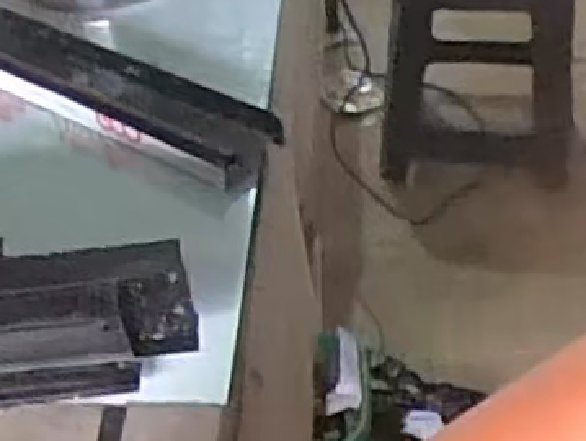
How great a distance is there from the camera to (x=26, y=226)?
79.9 cm

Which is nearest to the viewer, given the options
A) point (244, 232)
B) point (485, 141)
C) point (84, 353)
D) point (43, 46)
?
point (84, 353)

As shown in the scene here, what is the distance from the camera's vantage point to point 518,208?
75.00 inches

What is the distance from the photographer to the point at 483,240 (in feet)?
6.252

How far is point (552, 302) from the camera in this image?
192.7 cm

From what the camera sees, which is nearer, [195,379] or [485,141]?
[195,379]

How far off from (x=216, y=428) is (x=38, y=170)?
11.91 inches

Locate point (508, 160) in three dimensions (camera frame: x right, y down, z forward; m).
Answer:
(0.405, -0.112, 1.904)

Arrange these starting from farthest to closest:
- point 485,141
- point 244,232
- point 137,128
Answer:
point 485,141
point 137,128
point 244,232

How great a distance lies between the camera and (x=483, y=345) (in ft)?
6.347

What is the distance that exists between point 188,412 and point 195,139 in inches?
9.37

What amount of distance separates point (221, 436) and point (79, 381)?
0.094 metres

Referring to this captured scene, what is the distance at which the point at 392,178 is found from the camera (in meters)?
1.891

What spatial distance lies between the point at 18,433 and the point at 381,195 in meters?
1.338

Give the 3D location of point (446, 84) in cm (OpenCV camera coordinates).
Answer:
(32.8, -29.2, 216.7)

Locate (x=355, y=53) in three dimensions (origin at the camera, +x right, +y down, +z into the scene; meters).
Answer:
(0.141, -0.382, 2.306)

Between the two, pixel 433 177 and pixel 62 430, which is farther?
pixel 433 177

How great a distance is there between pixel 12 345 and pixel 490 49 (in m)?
1.737

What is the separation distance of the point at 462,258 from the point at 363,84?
1.785 feet

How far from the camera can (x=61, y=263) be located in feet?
1.828

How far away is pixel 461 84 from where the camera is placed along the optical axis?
2.158m

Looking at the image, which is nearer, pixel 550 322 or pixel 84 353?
pixel 84 353

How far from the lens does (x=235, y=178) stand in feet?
2.371
